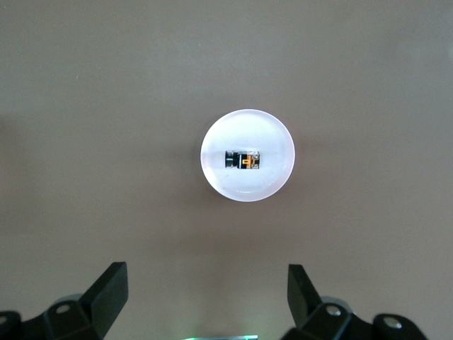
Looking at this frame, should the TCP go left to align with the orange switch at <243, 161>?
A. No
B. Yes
A
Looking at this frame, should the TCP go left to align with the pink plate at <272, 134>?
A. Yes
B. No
B
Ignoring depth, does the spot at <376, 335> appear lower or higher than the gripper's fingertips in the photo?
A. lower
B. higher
A
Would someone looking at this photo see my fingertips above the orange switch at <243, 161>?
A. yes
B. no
B
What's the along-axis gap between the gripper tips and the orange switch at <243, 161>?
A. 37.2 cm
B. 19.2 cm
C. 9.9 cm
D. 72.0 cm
A
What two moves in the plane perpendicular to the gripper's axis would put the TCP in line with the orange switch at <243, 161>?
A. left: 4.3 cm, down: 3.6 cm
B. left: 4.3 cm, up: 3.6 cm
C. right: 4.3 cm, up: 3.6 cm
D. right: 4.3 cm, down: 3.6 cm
C
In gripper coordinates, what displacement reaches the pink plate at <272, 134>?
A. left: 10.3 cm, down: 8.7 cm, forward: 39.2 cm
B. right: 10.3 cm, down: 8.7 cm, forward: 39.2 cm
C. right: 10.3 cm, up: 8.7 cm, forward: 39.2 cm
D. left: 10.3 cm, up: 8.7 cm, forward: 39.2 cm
C
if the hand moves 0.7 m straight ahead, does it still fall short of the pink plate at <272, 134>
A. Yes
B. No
B
